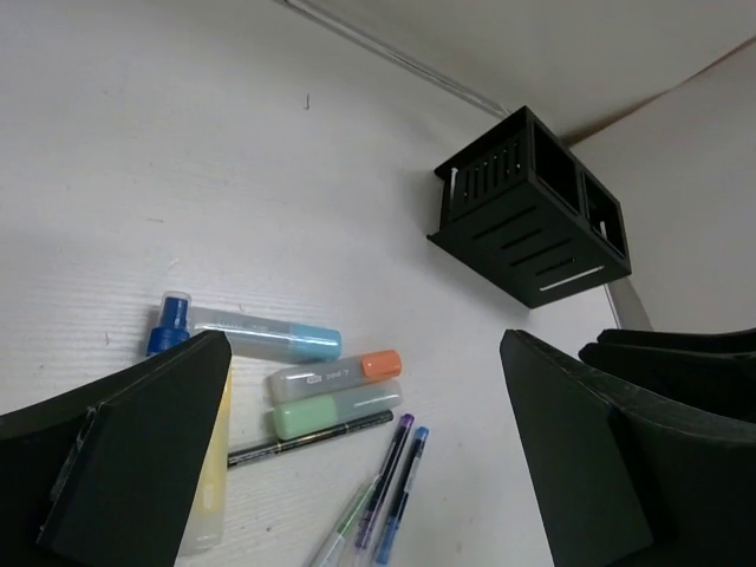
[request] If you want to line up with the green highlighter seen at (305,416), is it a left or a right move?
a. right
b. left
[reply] b
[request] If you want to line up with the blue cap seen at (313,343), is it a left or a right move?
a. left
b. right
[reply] a
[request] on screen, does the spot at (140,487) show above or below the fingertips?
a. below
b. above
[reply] a
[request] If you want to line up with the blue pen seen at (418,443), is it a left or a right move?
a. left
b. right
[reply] b
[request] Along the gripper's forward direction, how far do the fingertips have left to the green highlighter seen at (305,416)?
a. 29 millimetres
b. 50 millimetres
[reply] b
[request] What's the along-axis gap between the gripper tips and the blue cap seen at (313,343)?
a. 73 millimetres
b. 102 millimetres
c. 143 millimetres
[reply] b
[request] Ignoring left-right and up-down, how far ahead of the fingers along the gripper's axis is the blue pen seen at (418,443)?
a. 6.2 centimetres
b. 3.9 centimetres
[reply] a
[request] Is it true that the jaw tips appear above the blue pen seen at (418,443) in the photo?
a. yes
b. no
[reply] a
